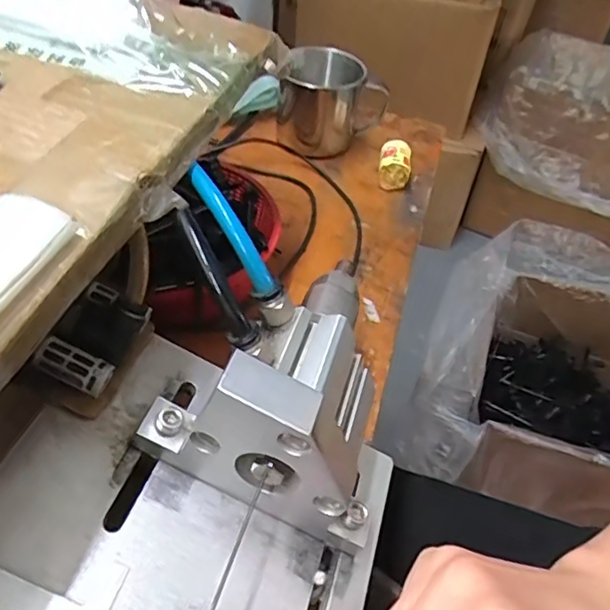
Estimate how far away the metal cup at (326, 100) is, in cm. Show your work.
Edge pixels: (280, 99), (388, 99)
Physical size ≈ 9.2 cm
Size in the image = 388 - 280 = 108 px
Focal length ≈ 590 px
Depth = focal length * physical size / size in the image = 590 * 9.2 / 108 = 50.3 cm
